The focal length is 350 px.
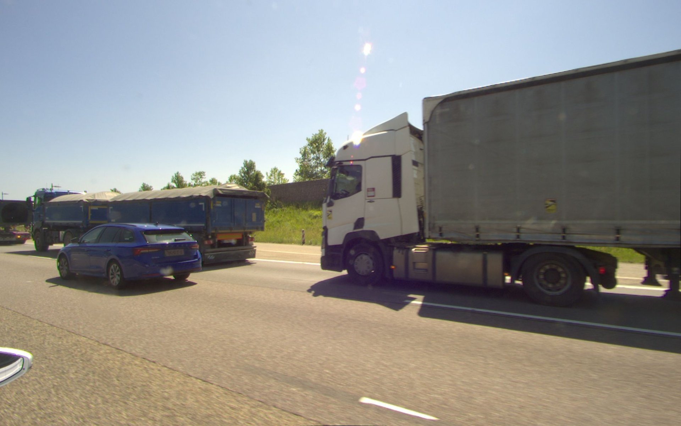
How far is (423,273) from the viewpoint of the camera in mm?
7368

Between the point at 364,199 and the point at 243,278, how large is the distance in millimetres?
3933

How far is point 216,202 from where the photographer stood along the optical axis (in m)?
11.6

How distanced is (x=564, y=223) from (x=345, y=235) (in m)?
4.47

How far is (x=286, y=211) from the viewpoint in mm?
35919

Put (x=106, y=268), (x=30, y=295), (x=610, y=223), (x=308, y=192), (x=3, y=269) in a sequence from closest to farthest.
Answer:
(x=610, y=223) < (x=30, y=295) < (x=106, y=268) < (x=3, y=269) < (x=308, y=192)

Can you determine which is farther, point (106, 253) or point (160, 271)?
point (106, 253)

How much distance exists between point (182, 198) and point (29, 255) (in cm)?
954

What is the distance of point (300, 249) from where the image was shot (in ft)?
63.7

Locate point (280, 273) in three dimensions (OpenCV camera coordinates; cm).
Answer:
(-182, 153, 1037)

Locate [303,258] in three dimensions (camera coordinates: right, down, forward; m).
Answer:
(-1.52, 1.54, 14.14)

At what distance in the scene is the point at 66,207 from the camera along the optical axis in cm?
1716

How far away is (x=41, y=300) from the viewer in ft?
21.9

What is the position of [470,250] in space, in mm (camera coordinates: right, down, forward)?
(2625, 596, 7056)

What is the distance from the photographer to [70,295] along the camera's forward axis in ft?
23.7

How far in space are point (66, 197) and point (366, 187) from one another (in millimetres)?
17680

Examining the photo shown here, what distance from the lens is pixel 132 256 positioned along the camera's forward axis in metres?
7.54

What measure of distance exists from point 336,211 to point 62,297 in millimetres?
5958

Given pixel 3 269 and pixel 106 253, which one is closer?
pixel 106 253

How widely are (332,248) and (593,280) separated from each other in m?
5.91

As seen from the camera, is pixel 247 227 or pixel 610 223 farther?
pixel 247 227

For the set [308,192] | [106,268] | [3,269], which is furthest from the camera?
[308,192]

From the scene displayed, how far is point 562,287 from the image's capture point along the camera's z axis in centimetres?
628
